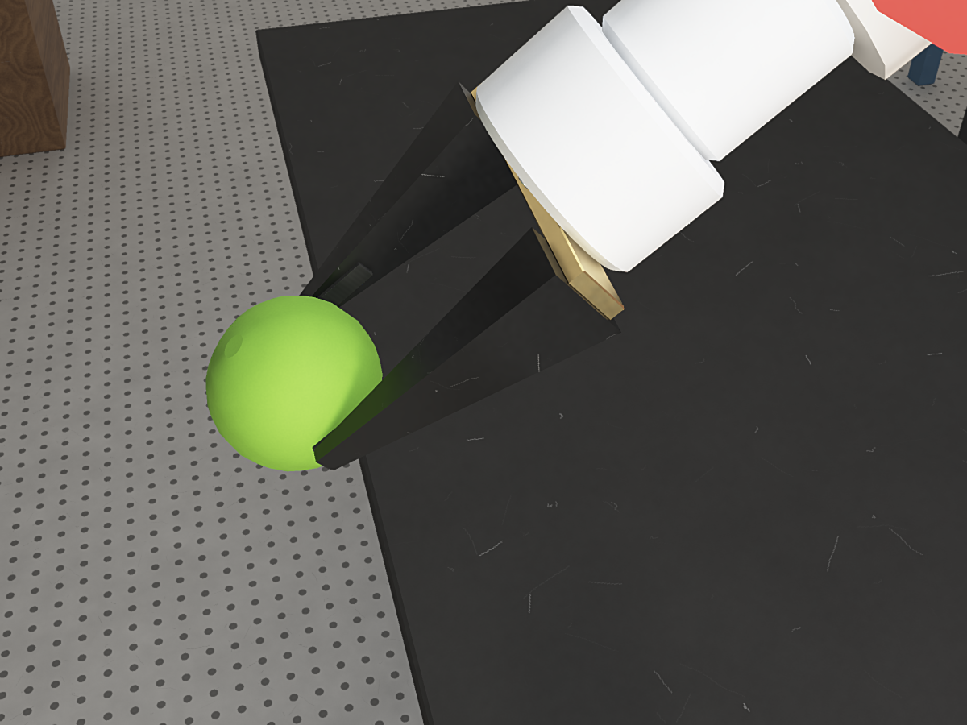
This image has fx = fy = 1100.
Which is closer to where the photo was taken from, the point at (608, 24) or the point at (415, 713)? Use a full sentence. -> Weighing the point at (608, 24) against the point at (415, 713) for camera distance, the nearer is the point at (608, 24).
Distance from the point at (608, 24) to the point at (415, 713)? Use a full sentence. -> As the crow flies, the point at (415, 713) to the point at (608, 24) is 98.2 cm.
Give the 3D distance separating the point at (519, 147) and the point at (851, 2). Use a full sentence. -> A string stretched from the point at (519, 147) to the point at (851, 2) would measure 9.6 cm.
